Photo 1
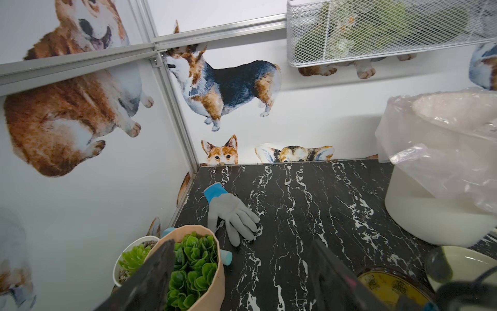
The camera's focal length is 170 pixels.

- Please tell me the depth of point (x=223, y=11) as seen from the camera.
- about 45.5 cm
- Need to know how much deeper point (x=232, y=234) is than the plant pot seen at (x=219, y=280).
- about 14.9 cm
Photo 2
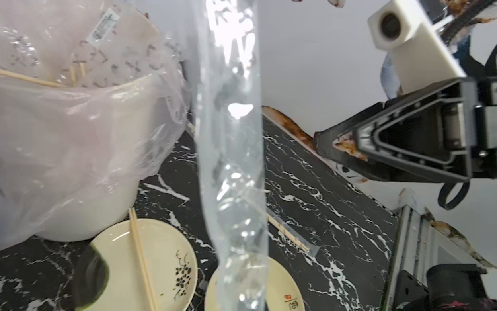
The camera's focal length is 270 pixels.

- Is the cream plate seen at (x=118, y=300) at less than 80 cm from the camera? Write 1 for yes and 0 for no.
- 1
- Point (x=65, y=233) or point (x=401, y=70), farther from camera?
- point (x=65, y=233)
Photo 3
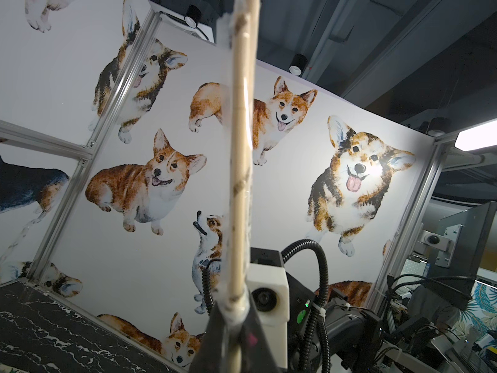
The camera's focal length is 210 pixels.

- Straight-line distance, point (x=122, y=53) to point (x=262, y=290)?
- about 82.2 cm
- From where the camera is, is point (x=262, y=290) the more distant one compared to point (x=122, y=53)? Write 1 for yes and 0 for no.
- 0
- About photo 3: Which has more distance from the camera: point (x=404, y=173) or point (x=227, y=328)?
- point (x=404, y=173)
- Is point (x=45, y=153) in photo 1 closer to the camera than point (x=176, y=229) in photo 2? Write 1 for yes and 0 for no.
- 1
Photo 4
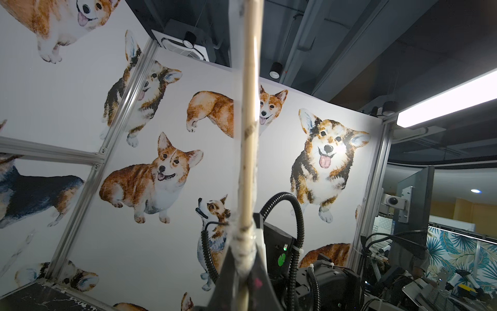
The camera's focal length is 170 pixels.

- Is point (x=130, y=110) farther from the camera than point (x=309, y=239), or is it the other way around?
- point (x=130, y=110)
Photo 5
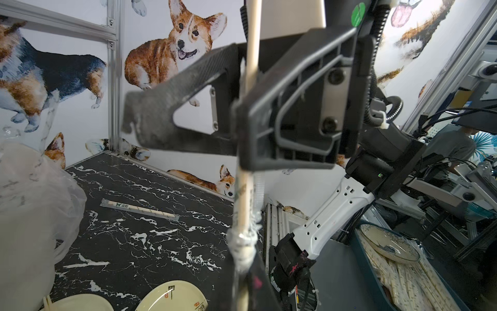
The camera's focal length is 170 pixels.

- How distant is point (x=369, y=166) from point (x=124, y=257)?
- about 57.3 cm
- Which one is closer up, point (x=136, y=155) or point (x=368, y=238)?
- point (x=368, y=238)
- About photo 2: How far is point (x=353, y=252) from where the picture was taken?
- about 51.4 cm
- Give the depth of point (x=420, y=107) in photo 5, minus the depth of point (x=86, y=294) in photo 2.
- 19.9 cm
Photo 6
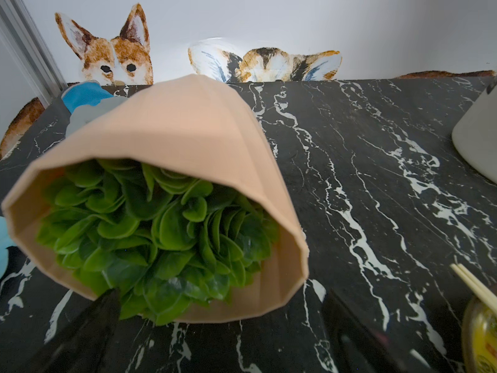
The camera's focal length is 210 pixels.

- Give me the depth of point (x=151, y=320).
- about 14.1 cm
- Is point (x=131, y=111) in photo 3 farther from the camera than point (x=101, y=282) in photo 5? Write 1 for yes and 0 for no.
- 1
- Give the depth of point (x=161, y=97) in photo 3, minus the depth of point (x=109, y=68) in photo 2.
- 40.8 cm
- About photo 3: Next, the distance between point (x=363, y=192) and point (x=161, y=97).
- about 74.4 cm
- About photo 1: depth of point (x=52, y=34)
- about 28.8 cm
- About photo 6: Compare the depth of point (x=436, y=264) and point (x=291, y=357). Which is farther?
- point (x=436, y=264)
